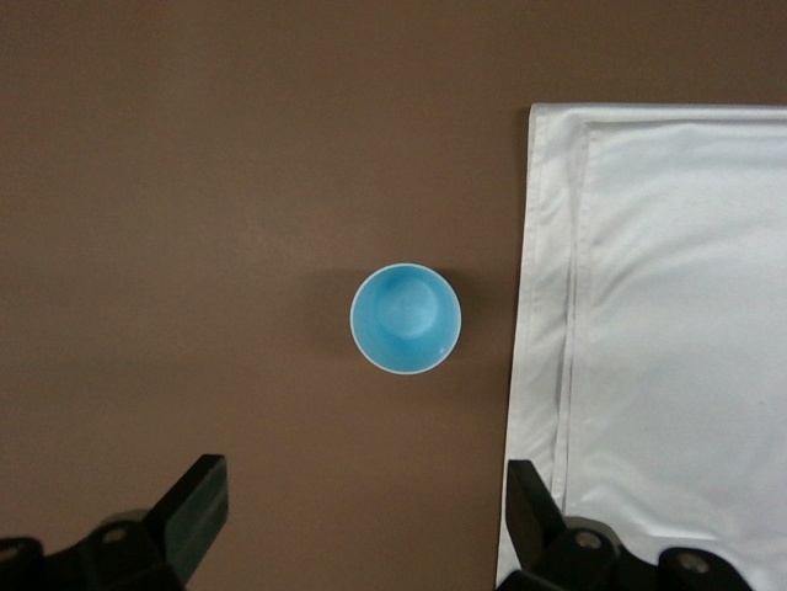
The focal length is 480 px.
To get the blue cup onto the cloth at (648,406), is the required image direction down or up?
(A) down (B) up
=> (A) down
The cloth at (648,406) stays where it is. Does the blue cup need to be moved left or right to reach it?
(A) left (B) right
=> (B) right
